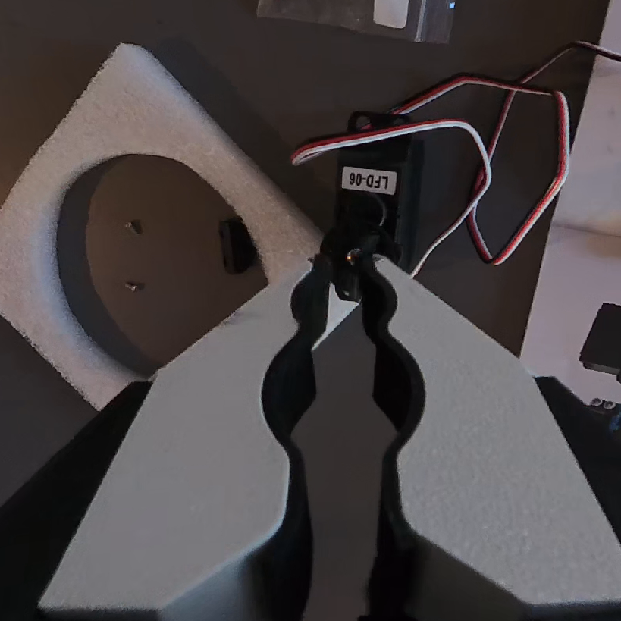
Q1. What depth does the camera see the black servo at (x=374, y=190) at?
A1. approx. 6.6 inches

Q2. From this vantage point, how far off is the spot at (x=171, y=617)?
A2. approx. 2.5 inches

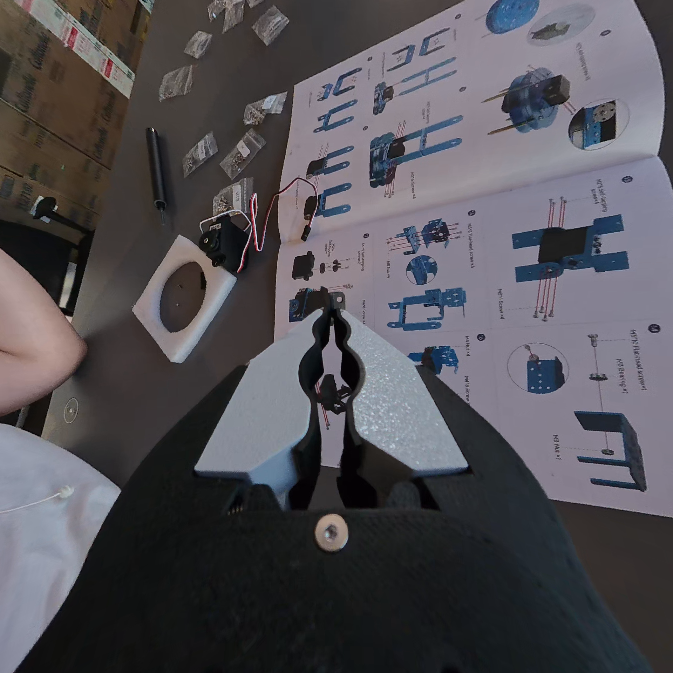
Q3. What depth does the camera see the spot at (x=337, y=566) at?
A3. approx. 1.8 inches

Q4. From this vantage point, how far off is the spot at (x=592, y=547)?
A4. approx. 6.2 inches

